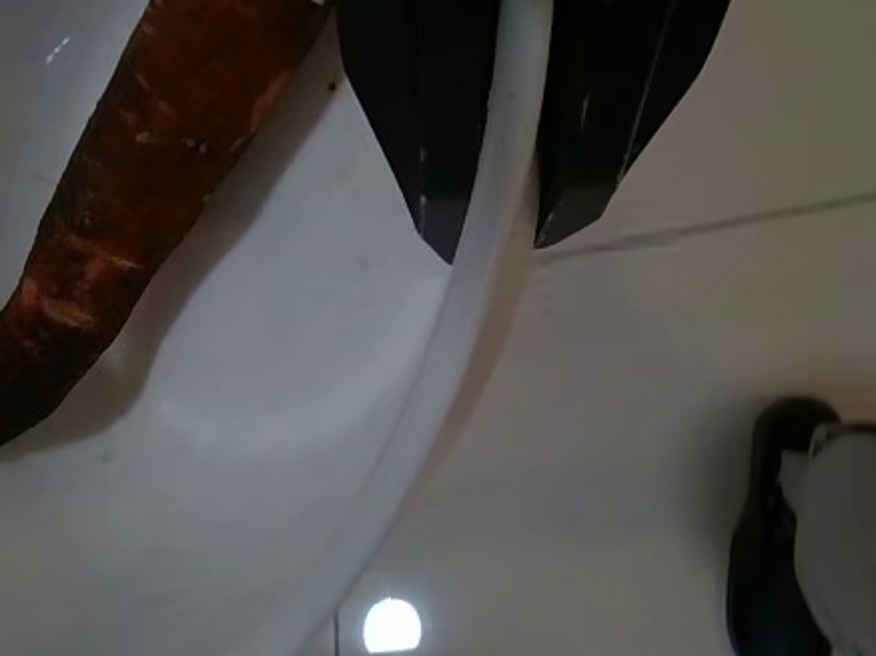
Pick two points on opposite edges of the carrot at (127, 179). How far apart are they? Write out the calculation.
Actual size ≈ 2.2 cm
Edges: (73, 152), (198, 215)
Size in the image = sqrt((198 - 73)^2 + (215 - 152)^2) = 140 px
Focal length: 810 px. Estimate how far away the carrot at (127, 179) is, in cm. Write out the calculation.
Depth = focal length * actual size / size in the image = 810 * 2.2 / 140 = 12.7 cm
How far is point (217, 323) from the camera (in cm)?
14.1
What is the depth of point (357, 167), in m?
0.12
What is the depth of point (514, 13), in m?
0.07
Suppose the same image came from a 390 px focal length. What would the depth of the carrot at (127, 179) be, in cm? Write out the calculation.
Depth = focal length * actual size / size in the image = 390 * 2.2 / 140 = 6.1 cm
